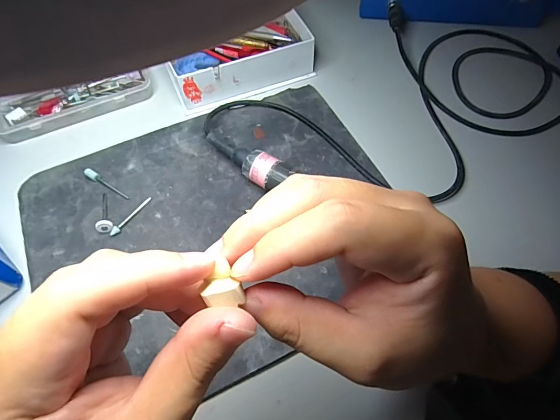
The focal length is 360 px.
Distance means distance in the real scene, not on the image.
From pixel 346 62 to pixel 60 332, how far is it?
396mm

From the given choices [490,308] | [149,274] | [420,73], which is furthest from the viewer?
[420,73]

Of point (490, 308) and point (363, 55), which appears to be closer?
point (490, 308)

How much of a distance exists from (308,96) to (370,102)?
0.224 feet

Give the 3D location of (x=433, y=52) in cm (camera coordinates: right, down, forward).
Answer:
(18.3, -18.8, 42.1)

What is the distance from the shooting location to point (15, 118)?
1.203ft

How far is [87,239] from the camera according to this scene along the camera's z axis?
12.00 inches

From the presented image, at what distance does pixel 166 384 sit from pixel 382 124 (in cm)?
32.7

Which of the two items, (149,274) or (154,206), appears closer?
(149,274)

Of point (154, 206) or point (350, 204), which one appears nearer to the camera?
point (350, 204)

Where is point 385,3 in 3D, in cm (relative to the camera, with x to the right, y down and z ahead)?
(13.0, -25.2, 43.4)

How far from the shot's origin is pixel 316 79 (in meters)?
0.415

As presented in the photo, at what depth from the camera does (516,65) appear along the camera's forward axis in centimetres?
40.9

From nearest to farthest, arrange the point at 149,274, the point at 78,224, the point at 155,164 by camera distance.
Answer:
the point at 149,274
the point at 78,224
the point at 155,164

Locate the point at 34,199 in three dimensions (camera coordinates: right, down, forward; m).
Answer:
(-0.212, -0.009, 0.326)

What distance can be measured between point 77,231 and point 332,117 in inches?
10.09

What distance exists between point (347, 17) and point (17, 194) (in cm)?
41.0

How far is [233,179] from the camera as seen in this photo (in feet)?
1.086

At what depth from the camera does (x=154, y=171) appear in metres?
0.338

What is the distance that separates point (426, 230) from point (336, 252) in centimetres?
3.4

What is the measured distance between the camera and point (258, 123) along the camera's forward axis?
365 mm

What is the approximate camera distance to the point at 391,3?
0.434 meters

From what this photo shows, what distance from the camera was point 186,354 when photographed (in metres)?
0.127
